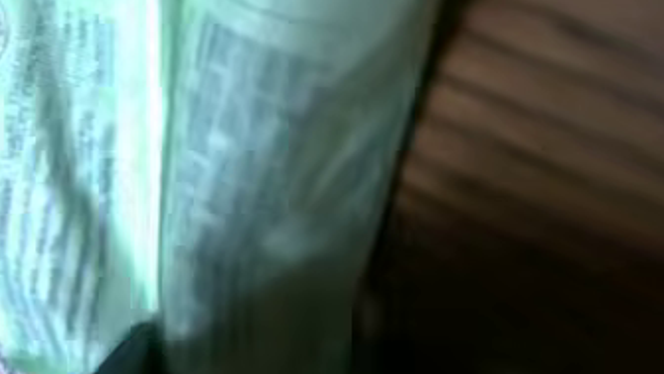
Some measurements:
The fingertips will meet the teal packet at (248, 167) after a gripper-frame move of 0.00 meters left, 0.03 meters up and 0.00 meters back.
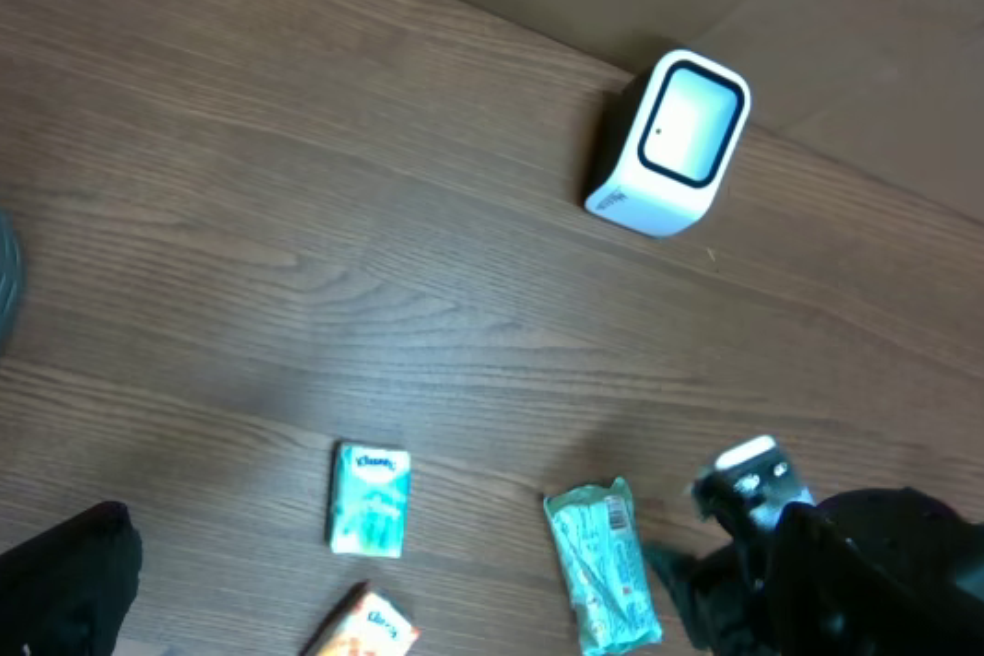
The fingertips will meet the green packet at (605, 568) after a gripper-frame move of 0.13 meters right, 0.29 meters down and 0.26 meters forward.
